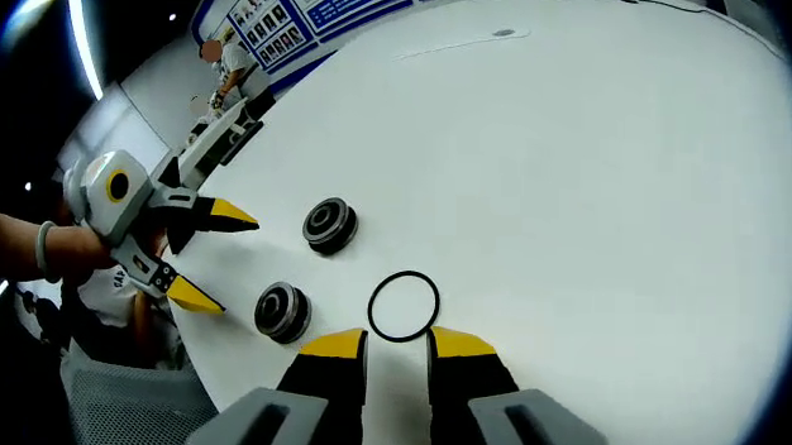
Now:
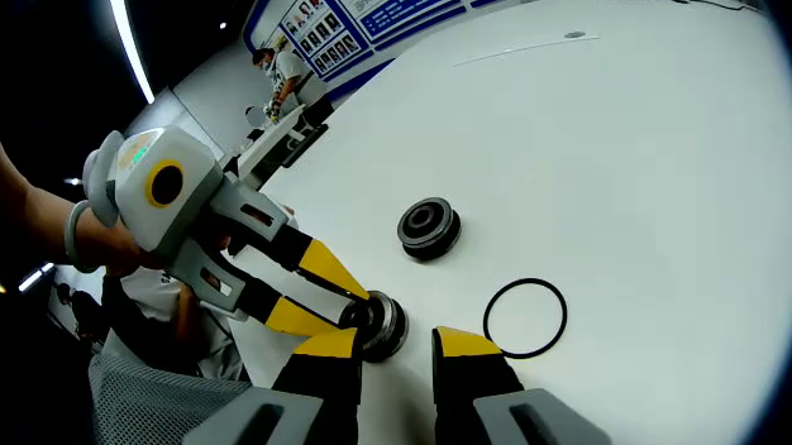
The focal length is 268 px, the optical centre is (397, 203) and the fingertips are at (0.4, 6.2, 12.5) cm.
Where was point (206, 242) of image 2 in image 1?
[141, 236]
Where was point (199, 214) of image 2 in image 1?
[138, 213]
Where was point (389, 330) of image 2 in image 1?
[292, 316]
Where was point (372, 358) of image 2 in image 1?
[282, 340]
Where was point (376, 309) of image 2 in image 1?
[281, 296]
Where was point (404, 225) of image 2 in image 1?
[307, 224]
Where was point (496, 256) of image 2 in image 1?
[384, 250]
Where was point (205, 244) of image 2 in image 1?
[139, 238]
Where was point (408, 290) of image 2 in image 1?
[311, 281]
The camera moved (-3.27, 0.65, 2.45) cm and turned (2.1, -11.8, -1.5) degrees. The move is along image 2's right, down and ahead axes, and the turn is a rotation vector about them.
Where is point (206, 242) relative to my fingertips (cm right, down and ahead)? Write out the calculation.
Match in image 1: (141, 236)
Lens distortion: too large to triangulate
Depth by eye: about 14.9 cm
Right of the camera: about -13.1 cm
Down from the camera: about 2.6 cm
Offset = (right, down, depth) - fingertips = (-13.1, 2.6, 14.9) - (0.4, 6.2, 12.5) = (-13.5, -3.6, 2.4) cm
Between the fingers? no
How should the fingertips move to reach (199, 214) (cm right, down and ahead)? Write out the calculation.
Match in image 1: (138, 213)
Lens distortion: too large to triangulate
Depth by eye: about 14.4 cm
Right of the camera: about -13.3 cm
Down from the camera: about 0.7 cm
Offset = (right, down, depth) - fingertips = (-13.3, 0.7, 14.4) - (0.4, 6.2, 12.5) = (-13.7, -5.5, 1.9) cm
Between the fingers? no
